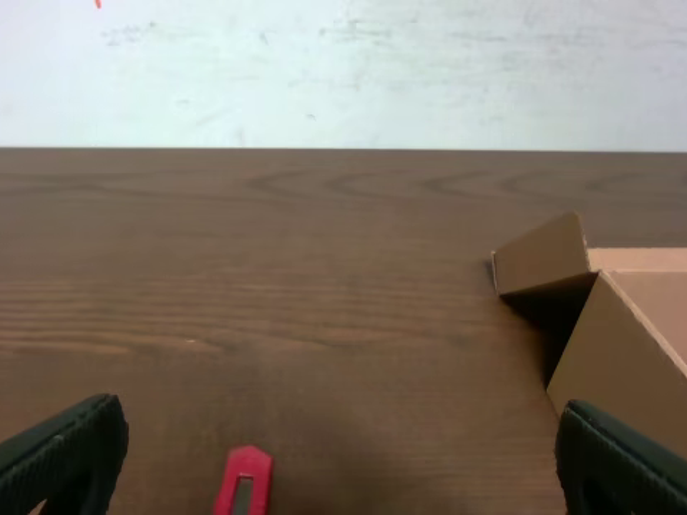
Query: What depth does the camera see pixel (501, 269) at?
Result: 37.5 cm
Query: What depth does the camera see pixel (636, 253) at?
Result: 39.9 cm
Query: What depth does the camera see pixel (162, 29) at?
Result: 50.6 cm
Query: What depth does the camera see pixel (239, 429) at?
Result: 27.3 cm
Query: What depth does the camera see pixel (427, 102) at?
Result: 57.0 cm
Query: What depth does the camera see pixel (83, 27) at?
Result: 50.2 cm
